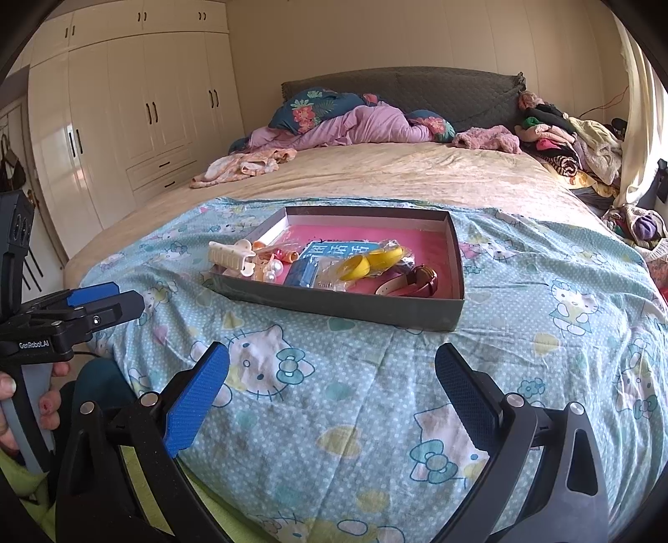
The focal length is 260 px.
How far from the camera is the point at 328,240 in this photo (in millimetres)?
415

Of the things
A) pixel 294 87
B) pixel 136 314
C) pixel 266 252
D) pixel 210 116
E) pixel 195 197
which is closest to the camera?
pixel 136 314

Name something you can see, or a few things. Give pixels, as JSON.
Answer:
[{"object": "red watch", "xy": [418, 282]}, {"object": "clear bag", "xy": [370, 261]}]

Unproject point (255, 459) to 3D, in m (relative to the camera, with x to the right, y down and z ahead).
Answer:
(-0.061, 0.148, 0.160)

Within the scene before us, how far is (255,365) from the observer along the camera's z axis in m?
0.234

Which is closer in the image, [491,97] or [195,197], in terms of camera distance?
[195,197]

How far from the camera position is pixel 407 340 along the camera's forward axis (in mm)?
240

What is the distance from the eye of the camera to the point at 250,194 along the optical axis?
73.4 centimetres

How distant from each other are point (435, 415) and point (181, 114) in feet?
9.146

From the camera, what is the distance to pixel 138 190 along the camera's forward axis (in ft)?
5.447

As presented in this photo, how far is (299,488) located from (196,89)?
2.976 meters

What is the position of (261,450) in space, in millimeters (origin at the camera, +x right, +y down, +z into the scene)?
(-56, 141, 165)

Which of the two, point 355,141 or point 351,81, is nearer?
point 355,141

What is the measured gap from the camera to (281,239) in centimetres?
43.8

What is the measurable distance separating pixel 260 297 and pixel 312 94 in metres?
1.581

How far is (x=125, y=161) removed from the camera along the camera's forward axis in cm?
146.3

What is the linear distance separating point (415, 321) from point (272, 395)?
0.504 feet

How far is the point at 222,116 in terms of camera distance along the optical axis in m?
2.276
